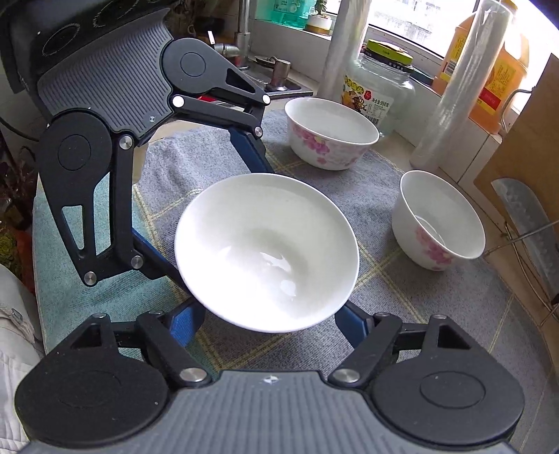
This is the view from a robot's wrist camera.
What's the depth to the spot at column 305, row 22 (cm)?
48.8 centimeters.
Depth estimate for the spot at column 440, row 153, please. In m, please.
0.305 meters.
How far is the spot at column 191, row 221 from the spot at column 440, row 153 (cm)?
35.0 centimeters.
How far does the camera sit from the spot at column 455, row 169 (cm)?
34.1 centimeters.
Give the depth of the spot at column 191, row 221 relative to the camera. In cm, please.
14.6 centimeters.
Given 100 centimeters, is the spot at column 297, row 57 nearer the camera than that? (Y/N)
Y.
